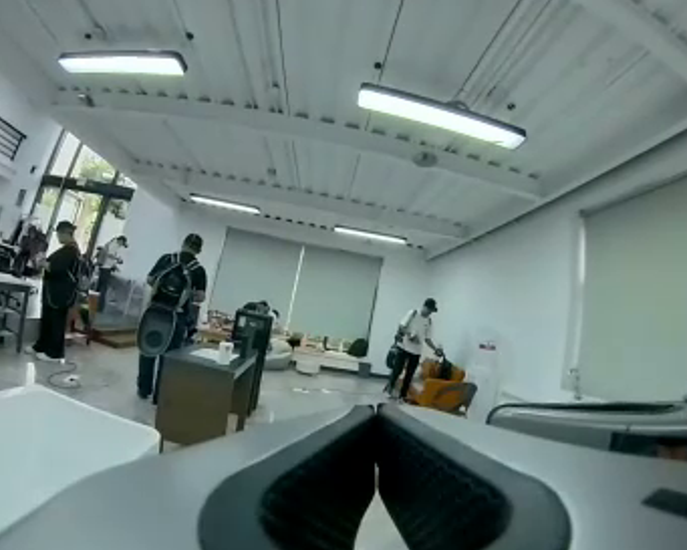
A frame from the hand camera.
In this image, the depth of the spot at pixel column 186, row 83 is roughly 2.35 meters.
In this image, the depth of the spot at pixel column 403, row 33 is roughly 1.54 meters.
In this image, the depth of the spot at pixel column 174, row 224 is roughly 4.99 meters.
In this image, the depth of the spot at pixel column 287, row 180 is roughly 4.14 meters.
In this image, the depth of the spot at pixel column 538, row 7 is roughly 1.09 meters.
